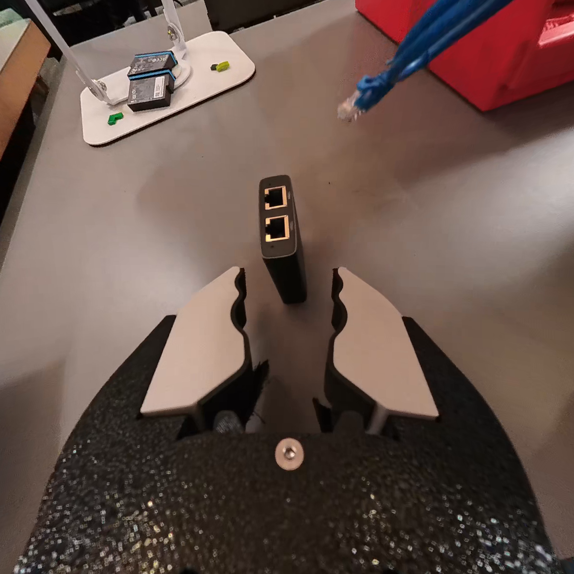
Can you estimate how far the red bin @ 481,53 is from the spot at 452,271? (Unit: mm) About 179 mm
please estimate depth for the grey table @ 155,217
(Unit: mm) About 219 mm
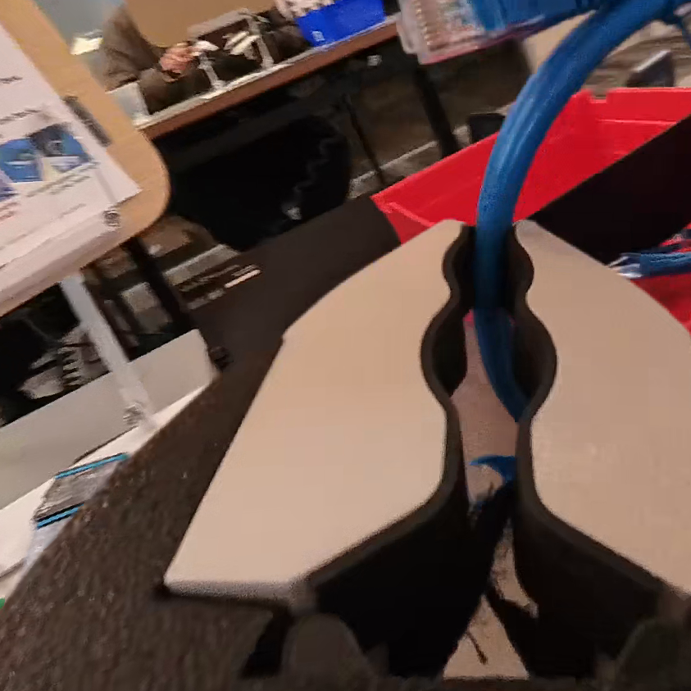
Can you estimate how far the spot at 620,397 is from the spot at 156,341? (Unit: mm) About 2219 mm
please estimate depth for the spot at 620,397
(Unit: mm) About 81 mm
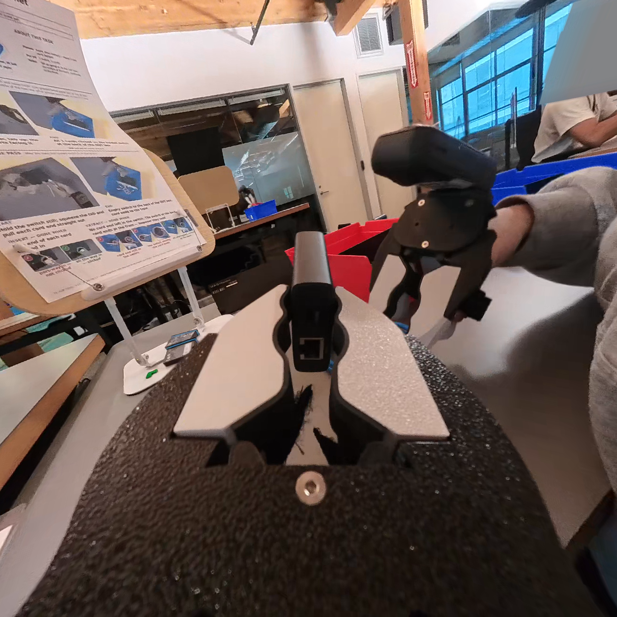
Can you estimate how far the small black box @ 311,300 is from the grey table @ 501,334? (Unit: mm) About 277 mm
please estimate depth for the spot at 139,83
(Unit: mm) About 3015 mm
